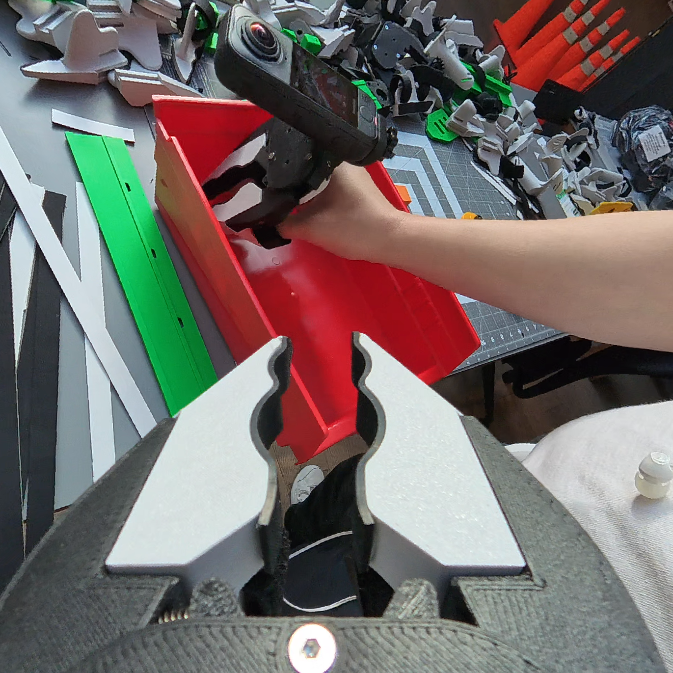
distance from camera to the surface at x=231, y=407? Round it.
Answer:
4 inches.
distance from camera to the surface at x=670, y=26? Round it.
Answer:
105 inches.
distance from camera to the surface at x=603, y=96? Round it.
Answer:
116 inches.
